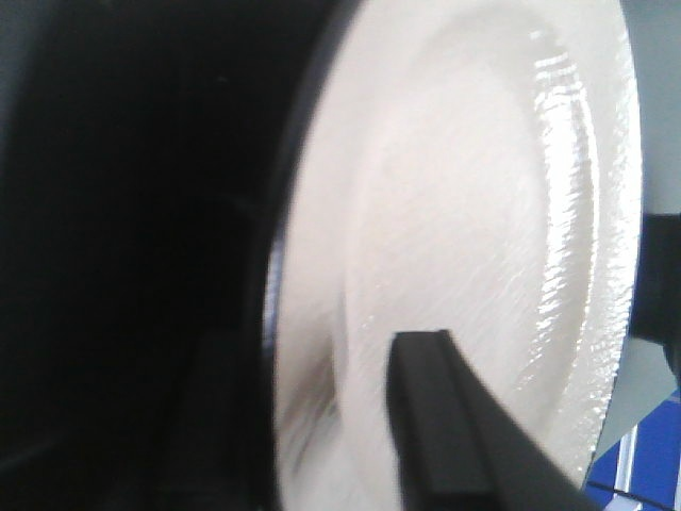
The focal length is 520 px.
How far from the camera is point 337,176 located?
0.338 feet

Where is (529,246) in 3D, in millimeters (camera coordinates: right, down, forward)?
(78, 5, 204)

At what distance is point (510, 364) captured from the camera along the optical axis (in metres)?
0.210

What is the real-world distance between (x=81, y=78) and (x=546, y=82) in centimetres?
15.4

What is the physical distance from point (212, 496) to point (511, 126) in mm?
151

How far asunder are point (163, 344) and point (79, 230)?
0.102ft

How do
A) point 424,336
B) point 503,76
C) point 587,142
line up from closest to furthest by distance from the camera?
1. point 424,336
2. point 503,76
3. point 587,142

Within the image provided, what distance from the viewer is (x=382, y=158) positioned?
5.24 inches

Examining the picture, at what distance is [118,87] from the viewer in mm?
96

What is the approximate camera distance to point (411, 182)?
0.147 metres

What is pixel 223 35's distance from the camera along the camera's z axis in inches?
4.36

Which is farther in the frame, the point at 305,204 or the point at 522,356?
the point at 522,356

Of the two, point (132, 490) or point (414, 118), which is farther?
point (414, 118)

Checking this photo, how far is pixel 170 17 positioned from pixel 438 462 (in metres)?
0.090

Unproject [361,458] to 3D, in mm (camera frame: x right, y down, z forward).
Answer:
(9, 59, 140)

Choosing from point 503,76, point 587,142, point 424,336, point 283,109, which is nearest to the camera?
point 424,336

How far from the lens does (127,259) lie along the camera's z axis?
0.103 meters

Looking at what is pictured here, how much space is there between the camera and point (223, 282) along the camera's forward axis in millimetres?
121

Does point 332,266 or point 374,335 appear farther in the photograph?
point 374,335

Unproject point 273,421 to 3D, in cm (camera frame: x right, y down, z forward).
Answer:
(-0.9, 3.2, 9.0)

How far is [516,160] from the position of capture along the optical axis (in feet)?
0.605

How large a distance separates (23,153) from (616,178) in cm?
22.1

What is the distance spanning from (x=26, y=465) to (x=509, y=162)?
15.9cm
